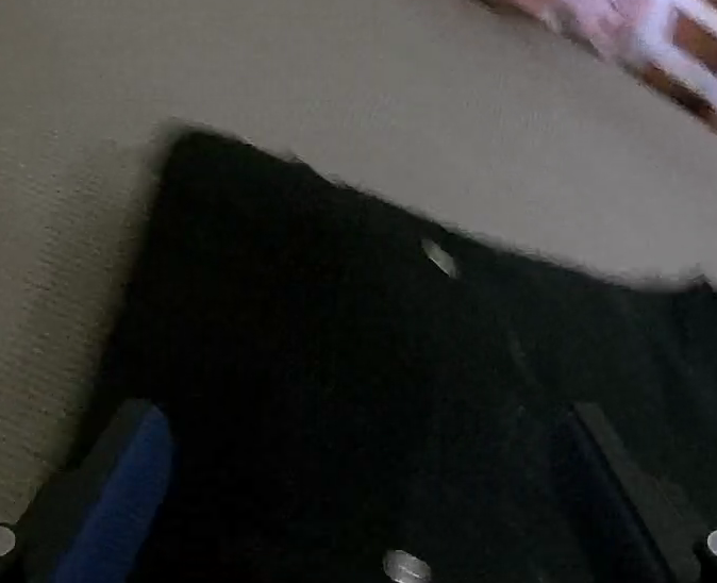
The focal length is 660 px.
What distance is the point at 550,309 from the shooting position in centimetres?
26.5

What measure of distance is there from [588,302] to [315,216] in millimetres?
142

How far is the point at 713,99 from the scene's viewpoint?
1.567 ft

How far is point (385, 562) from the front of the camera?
164 mm

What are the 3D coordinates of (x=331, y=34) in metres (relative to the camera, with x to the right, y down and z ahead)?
(-0.015, -0.140, 0.340)

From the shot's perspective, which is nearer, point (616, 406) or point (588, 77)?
point (616, 406)

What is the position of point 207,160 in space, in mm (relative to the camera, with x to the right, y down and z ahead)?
(-47, -40, 197)

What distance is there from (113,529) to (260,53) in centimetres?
26.3

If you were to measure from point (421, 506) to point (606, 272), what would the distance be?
0.189 metres

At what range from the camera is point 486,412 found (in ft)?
0.679

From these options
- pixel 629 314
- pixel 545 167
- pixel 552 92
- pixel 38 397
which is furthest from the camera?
pixel 552 92

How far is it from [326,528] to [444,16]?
1.169 ft

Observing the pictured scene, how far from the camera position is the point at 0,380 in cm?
16.9

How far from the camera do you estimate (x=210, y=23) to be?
0.993 ft

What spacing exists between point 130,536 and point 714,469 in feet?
0.838

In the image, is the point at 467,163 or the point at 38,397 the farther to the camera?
the point at 467,163

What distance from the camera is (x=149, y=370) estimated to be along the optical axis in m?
0.164

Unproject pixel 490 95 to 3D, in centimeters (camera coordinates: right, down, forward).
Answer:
(7.9, -11.6, 37.3)

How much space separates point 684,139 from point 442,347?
0.373m

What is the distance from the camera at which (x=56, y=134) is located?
22.6 centimetres

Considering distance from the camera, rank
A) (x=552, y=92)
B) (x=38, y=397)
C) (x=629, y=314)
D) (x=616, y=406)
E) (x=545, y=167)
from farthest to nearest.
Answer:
(x=552, y=92), (x=545, y=167), (x=629, y=314), (x=616, y=406), (x=38, y=397)

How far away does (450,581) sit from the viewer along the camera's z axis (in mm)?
169

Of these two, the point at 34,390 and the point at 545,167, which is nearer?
the point at 34,390
